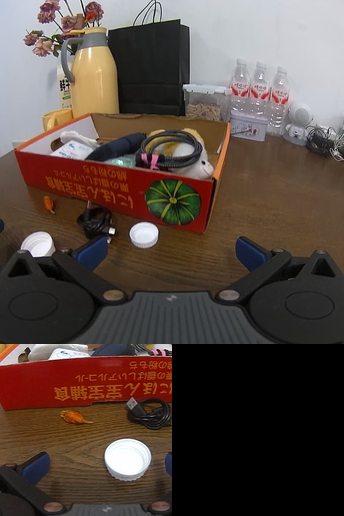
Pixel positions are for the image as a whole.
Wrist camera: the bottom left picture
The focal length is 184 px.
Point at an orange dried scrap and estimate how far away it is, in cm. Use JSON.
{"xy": [73, 417], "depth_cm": 21.2}
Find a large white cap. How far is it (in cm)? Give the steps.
Location: (127, 460)
Edge pixels: (104, 459), (151, 459)
Size in pixels = 151 - 104 = 47 px
Real size ≈ 4.2 cm
Depth = focal length * real size / size in pixels = 184 * 4.2 / 47 = 16.4 cm
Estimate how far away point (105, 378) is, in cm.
21.7
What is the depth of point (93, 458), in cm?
17.7
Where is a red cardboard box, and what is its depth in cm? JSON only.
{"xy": [109, 388], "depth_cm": 22.7}
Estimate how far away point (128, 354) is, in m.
0.231
